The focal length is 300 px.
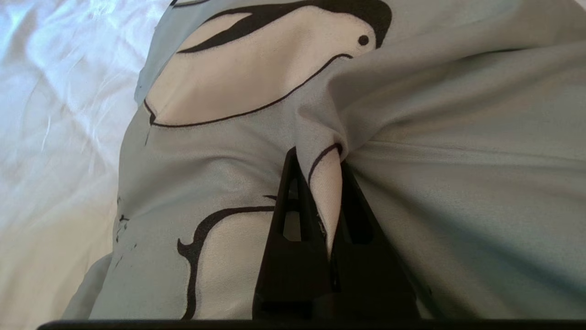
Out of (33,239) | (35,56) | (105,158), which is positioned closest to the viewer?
(33,239)

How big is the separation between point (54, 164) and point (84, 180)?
0.043 metres

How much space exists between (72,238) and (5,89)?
0.787 feet

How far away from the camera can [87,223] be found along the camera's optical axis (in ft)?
0.828

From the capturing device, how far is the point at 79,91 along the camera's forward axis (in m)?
0.343

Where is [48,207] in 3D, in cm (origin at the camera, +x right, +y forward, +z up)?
(-22.2, 26.2, -3.8)

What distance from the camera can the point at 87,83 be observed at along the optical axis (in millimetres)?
349

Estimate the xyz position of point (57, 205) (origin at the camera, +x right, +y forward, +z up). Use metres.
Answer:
(-0.215, 0.263, -0.035)

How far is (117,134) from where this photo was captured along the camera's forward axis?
30.6cm

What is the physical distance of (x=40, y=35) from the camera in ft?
1.319

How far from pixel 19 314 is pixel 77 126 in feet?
0.605

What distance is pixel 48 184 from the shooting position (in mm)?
275

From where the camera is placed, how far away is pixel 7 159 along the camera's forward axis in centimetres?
29.1

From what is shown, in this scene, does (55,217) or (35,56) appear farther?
(35,56)

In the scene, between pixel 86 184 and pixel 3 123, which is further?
pixel 3 123

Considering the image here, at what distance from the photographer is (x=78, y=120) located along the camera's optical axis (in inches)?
12.54

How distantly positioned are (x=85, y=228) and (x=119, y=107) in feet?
0.473

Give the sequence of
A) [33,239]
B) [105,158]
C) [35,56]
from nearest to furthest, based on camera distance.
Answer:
[33,239] < [105,158] < [35,56]

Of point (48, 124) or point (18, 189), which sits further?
point (48, 124)

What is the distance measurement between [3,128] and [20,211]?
0.118m

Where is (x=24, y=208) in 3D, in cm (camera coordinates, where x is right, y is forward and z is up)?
(-24.5, 26.2, -3.8)

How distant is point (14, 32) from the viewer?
15.93 inches

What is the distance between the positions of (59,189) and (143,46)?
21.2 centimetres
